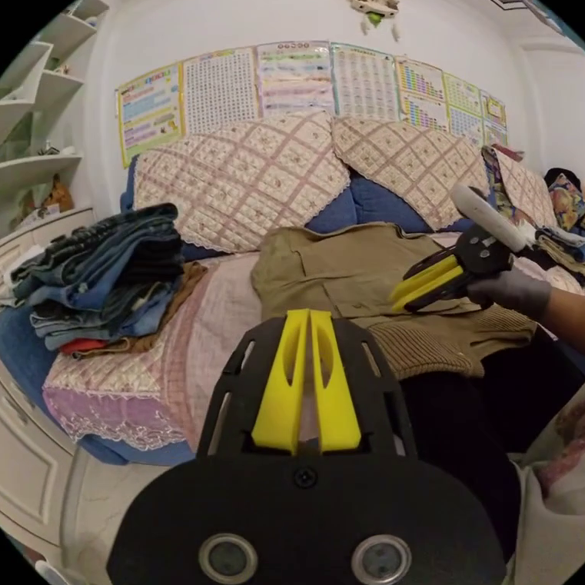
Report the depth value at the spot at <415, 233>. Approx. 1766 millimetres.
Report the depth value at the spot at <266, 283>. Approx. 1038 millimetres.
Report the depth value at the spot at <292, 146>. Approx. 1528 millimetres.
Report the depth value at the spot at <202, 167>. Approx. 1499 millimetres.
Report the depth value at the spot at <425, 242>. Approx. 1462 millimetres.
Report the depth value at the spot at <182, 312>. Approx. 967 millimetres.
